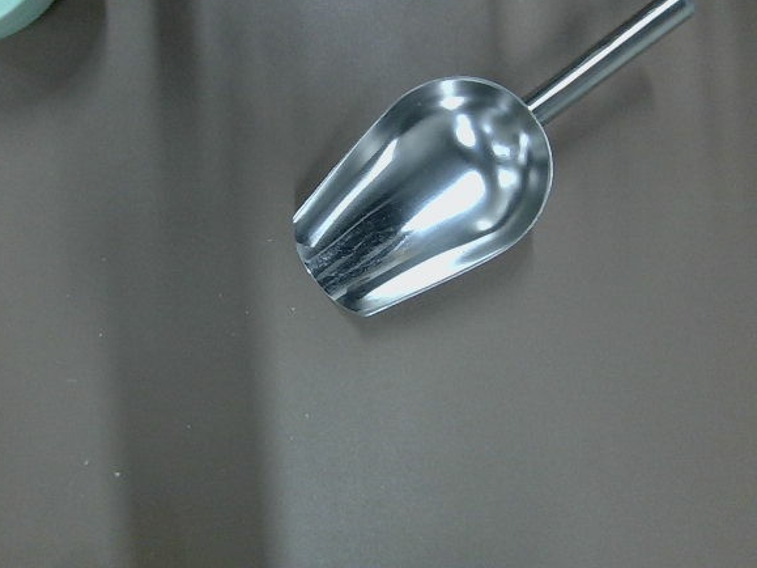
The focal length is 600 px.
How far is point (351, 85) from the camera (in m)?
0.36
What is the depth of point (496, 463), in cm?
35.6
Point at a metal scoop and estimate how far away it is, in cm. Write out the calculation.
Pixel: (445, 182)
Edges: (443, 79), (550, 186)
Apparent size = √((550 − 443)² + (186 − 79)²) = 151 px
Physical size ≈ 7.9 cm
Distance from the camera = focal length × physical size / apparent size = 600 × 7.9 / 151 = 31.4 cm
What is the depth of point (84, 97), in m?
0.36
